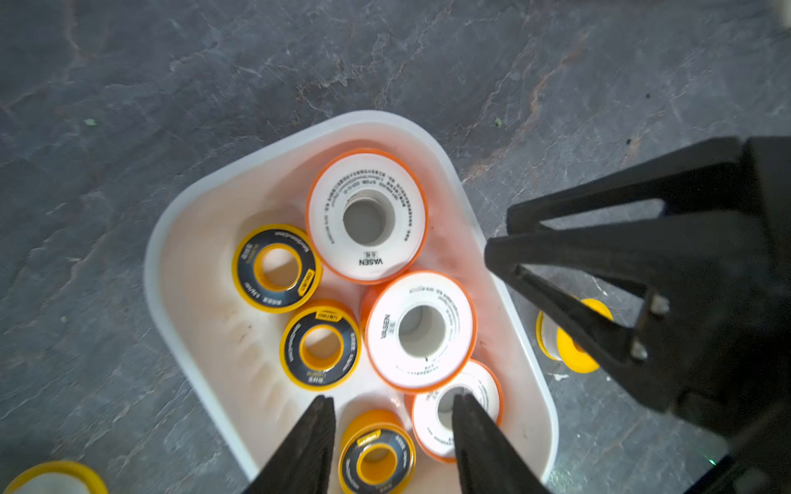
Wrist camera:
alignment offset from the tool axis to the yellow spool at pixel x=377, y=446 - left 1 cm, then down 12 cm
